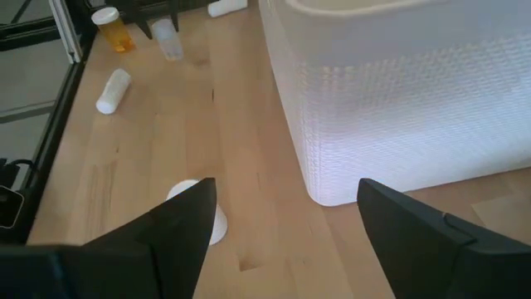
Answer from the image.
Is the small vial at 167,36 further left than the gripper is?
Yes.

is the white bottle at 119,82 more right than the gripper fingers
No.

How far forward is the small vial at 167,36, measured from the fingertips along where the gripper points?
38.4 centimeters.

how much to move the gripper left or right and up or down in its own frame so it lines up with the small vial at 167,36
Left by 17.3 centimeters; up by 7.8 centimeters.

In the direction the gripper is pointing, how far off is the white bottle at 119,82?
33.4 centimeters.

